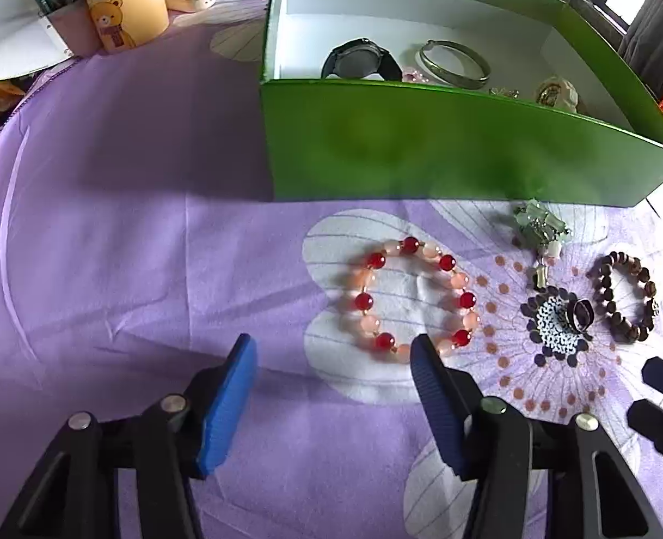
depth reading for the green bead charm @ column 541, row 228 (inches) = 6.3
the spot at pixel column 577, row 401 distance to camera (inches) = 5.3
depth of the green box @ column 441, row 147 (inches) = 5.1
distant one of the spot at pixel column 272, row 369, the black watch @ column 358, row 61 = black watch @ column 358, row 61
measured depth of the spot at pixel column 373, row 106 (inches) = 4.2
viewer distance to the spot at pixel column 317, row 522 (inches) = 4.3
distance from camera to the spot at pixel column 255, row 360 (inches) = 4.9
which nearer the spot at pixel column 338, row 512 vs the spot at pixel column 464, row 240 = spot at pixel column 338, row 512
